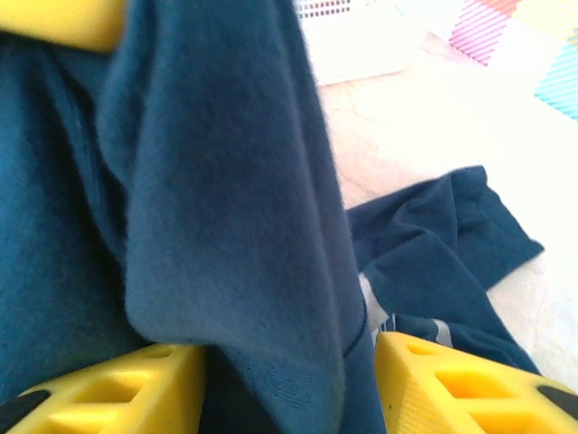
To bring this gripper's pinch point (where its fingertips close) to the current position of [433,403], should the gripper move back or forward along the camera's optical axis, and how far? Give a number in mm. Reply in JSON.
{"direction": "back", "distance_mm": 34}

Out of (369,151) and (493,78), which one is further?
(493,78)

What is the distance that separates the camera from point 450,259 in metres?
0.34

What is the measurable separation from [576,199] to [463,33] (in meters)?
0.34

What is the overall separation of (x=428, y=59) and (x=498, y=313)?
0.45 metres

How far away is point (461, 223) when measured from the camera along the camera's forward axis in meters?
0.38

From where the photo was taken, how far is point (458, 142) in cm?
47.9

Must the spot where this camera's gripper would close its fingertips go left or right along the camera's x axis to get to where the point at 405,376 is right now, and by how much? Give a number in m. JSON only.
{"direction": "right", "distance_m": 0.023}

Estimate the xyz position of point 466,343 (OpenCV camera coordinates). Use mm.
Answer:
(153, 105, 296)

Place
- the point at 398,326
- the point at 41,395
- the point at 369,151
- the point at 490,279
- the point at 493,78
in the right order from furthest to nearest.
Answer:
1. the point at 493,78
2. the point at 369,151
3. the point at 490,279
4. the point at 398,326
5. the point at 41,395

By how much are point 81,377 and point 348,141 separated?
0.45 m

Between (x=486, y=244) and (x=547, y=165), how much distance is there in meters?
0.17

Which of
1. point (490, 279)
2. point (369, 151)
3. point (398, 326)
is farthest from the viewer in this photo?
point (369, 151)

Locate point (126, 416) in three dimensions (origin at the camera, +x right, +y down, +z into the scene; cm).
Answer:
(-2.5, 3.2, 5.6)

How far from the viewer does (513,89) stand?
550 mm

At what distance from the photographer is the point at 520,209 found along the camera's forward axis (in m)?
0.41

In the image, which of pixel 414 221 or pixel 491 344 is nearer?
pixel 491 344

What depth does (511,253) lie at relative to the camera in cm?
36.8

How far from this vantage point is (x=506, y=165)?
45.2cm

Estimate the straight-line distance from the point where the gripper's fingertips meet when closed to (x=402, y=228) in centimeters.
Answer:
29.9

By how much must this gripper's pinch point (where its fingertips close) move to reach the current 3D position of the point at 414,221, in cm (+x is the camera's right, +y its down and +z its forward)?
(13.9, -3.1, 28.8)

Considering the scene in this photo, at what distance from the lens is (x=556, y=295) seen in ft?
1.14

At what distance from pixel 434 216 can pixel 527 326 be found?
133mm

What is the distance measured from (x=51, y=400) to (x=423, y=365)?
6.9cm

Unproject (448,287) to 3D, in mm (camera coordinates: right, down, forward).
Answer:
(151, 63, 325)

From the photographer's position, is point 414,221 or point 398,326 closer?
point 398,326

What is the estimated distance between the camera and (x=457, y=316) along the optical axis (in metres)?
0.31
